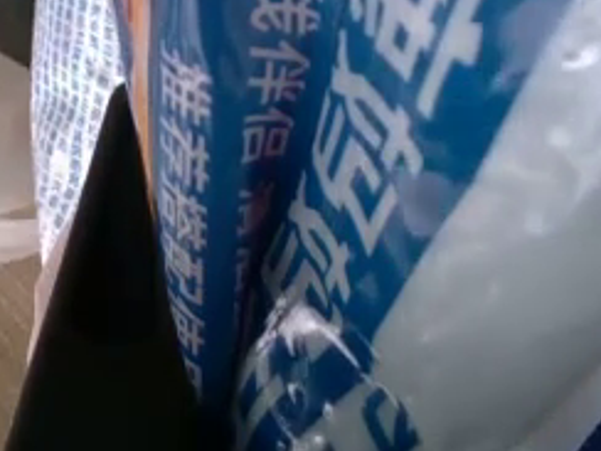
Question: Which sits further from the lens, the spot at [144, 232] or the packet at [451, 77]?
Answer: The spot at [144, 232]

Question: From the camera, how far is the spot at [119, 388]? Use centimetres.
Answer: ~7.6 cm

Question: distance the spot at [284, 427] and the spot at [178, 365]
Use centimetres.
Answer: ~1.3 cm

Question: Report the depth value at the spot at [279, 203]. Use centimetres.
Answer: ~6.8 cm

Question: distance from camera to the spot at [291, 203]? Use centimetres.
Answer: ~6.6 cm

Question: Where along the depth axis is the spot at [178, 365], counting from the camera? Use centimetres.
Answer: ~7.9 cm

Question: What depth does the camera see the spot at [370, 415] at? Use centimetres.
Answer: ~6.5 cm

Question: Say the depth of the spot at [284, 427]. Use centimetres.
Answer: ~7.2 cm

